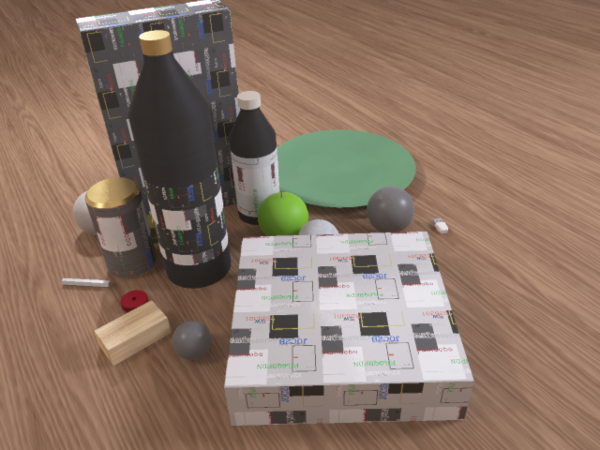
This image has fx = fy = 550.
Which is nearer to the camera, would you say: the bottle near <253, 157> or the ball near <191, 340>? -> the ball
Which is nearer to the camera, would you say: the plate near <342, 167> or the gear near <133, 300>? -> the gear
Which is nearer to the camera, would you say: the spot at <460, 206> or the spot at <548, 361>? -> the spot at <548, 361>
